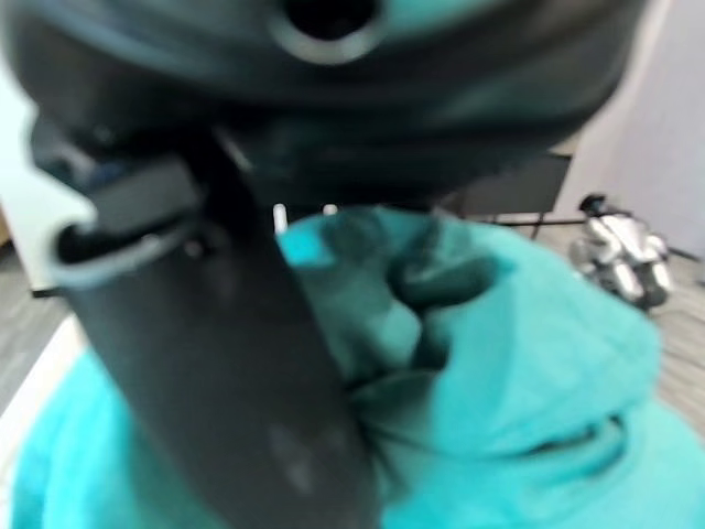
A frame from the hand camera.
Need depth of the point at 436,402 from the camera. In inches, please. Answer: 2.7 inches.
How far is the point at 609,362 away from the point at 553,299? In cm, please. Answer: 1.7 centimetres.
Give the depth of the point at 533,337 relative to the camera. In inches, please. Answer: 2.8 inches.
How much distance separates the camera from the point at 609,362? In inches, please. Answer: 2.8 inches.
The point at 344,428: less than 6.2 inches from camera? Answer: Yes.
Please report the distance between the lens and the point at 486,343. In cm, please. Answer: 7.0 centimetres.
